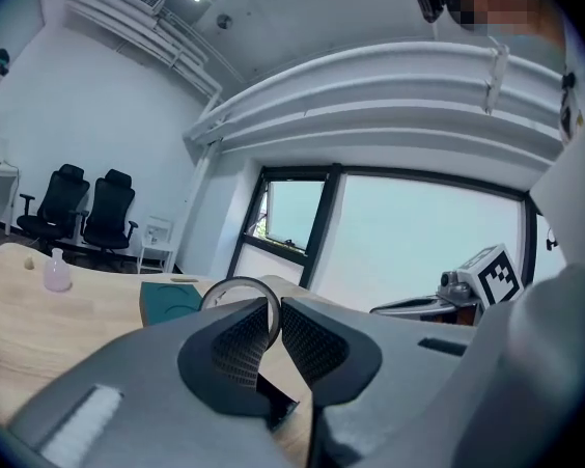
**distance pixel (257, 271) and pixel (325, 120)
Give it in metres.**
1.616 m

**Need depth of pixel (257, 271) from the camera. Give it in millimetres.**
1687 mm

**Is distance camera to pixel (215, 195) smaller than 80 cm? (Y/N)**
N

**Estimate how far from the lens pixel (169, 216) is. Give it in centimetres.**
192.6 cm

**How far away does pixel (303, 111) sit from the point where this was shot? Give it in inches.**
40.0 in

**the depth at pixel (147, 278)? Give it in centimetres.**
41.6 cm

